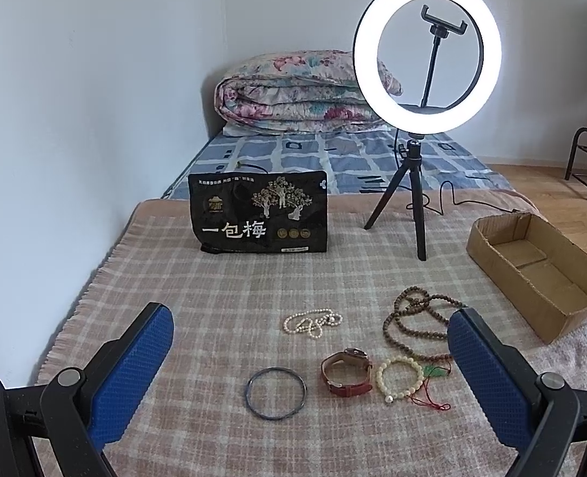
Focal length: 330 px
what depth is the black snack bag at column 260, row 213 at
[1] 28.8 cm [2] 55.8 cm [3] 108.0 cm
2

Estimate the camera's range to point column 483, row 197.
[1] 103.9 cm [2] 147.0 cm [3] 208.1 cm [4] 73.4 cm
4

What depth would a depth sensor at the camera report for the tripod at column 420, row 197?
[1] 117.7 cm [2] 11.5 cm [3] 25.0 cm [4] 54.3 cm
4

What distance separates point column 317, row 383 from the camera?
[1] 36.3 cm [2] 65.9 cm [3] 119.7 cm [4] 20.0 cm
1

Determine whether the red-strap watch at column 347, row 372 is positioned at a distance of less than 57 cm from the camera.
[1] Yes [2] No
1

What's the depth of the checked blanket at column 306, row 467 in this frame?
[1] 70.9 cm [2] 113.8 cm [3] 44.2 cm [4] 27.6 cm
4

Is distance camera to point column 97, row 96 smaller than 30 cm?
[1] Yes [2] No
2

